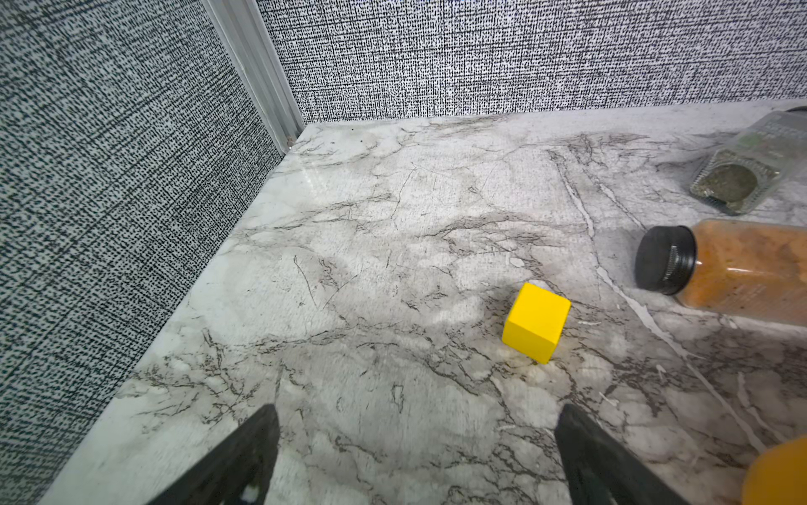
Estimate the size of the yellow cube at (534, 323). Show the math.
Actual size: about 3.9 cm
Opposite edges: (522, 352), (549, 291)
Size in pixels = sqrt((549 - 522)^2 + (352 - 291)^2) = 67 px
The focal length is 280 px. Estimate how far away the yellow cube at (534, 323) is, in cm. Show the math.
Depth = focal length * actual size / size in pixels = 280 * 3.9 / 67 = 16.3 cm
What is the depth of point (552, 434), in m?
0.082
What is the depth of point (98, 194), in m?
0.244
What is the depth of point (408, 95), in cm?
39.6
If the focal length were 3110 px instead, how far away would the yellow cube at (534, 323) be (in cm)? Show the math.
Depth = focal length * actual size / size in pixels = 3110 * 3.9 / 67 = 181.0 cm
